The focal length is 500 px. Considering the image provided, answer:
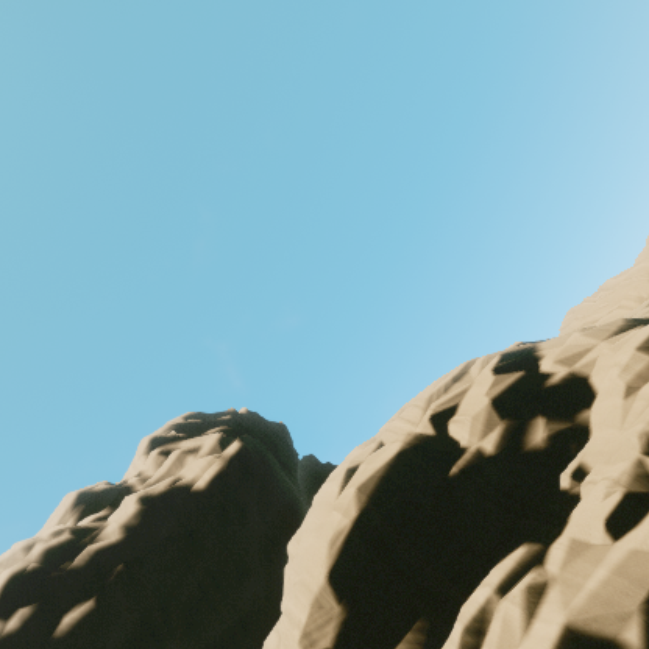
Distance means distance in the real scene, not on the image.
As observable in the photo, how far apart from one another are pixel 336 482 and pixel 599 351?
8580mm

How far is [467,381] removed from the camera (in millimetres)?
16416

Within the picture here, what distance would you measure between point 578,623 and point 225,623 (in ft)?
70.4

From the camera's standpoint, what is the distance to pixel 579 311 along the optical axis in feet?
113

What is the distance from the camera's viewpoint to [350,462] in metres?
15.9

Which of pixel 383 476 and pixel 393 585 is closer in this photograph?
pixel 393 585

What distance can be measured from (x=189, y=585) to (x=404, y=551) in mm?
18075

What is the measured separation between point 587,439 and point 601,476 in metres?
2.11

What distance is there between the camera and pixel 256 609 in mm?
25659

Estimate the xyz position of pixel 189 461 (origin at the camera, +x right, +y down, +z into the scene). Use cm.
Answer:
(-960, 990, 3404)

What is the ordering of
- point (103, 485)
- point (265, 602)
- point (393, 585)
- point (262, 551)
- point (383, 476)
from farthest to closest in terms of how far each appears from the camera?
1. point (103, 485)
2. point (262, 551)
3. point (265, 602)
4. point (383, 476)
5. point (393, 585)

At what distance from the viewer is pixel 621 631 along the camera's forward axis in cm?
820

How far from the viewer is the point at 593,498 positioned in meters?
10.6

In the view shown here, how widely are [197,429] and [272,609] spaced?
69.7ft

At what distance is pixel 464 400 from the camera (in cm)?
1569

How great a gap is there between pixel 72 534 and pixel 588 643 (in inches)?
1170

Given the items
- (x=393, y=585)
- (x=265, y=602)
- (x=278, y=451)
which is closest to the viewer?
(x=393, y=585)

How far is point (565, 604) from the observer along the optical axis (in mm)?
8918

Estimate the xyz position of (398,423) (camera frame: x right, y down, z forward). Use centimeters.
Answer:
(247, 347, 1656)

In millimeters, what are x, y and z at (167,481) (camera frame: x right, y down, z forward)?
(-10686, 10855, 32378)

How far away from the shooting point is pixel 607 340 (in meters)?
14.9

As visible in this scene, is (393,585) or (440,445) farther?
(440,445)
